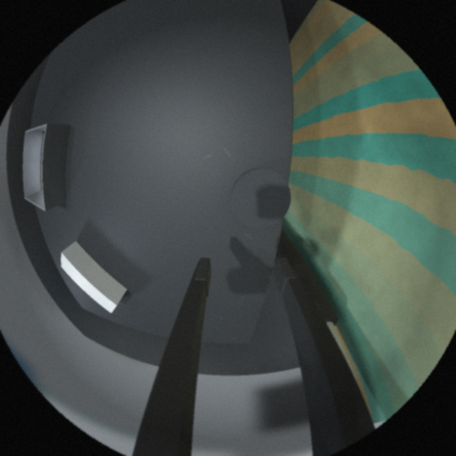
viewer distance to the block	17.4 cm
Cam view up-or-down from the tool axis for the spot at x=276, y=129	up
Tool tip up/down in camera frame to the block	down
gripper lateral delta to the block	left 23.3 cm
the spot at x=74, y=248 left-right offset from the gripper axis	left 27.4 cm
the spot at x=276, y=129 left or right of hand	right
